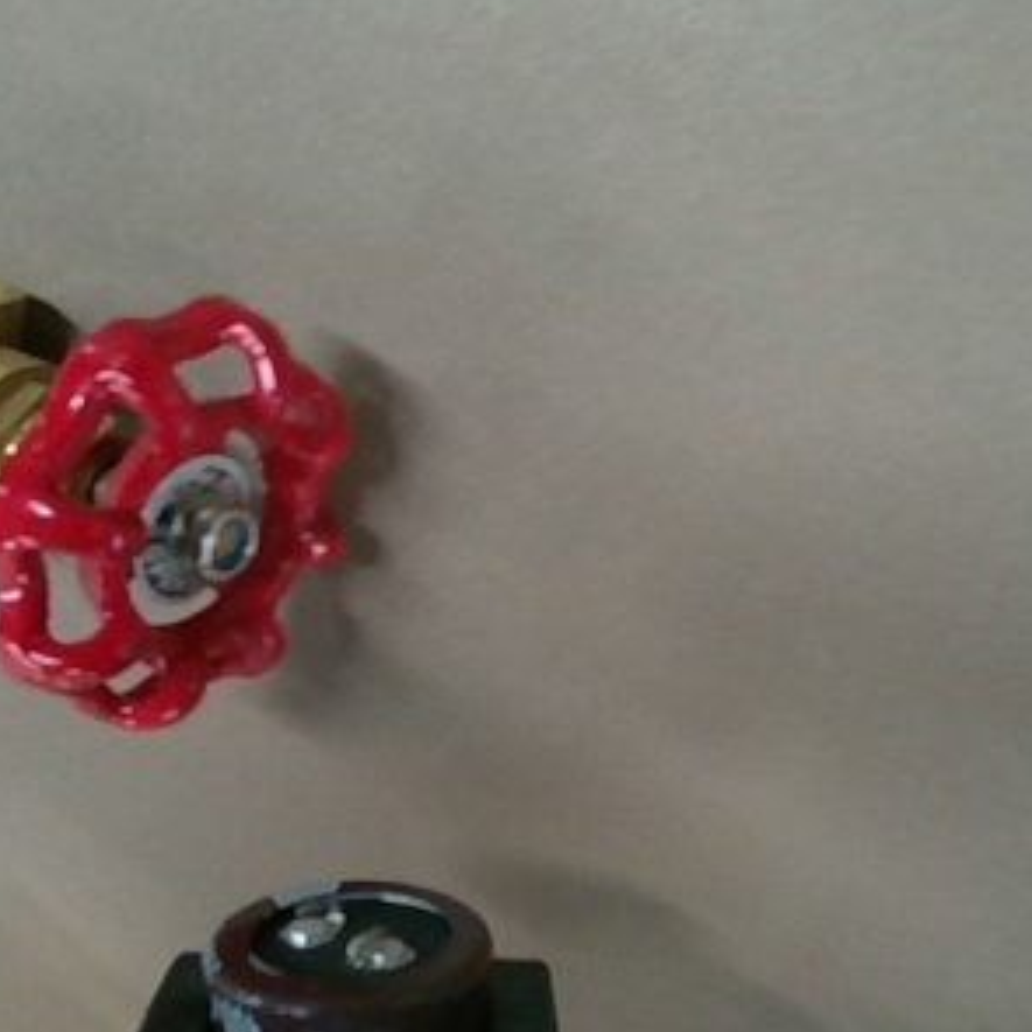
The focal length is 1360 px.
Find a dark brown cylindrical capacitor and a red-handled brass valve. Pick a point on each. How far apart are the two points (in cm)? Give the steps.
Dark brown cylindrical capacitor: pixel (348, 984), depth ≈ 13.8 cm
Red-handled brass valve: pixel (155, 512), depth ≈ 14.7 cm
Gap in the image plane ≈ 5.3 cm
Depth gap = 14.7 - 13.8 = 0.9 cm
Total distance = √(gap in the image plane² + depth gap²) = √(5.3² + 0.9²) = 5.4 cm
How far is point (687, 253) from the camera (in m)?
0.160
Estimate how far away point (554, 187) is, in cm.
16.3
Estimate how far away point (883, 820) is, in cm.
16.8
